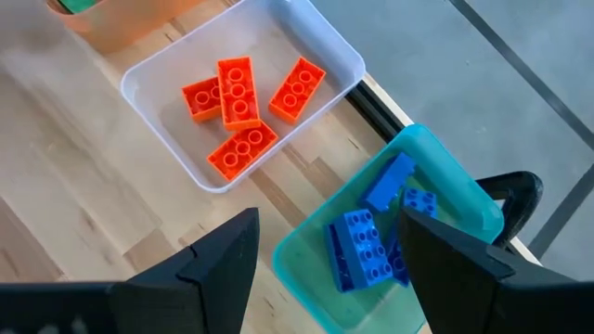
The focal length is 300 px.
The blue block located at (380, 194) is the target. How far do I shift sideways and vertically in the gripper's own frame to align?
0.064 m right, 0.071 m down.

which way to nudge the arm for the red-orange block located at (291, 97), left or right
Left.

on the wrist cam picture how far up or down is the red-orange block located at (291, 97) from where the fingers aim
0.014 m up.

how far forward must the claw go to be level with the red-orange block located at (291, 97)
0.219 m.

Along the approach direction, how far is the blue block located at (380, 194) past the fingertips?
0.168 m.

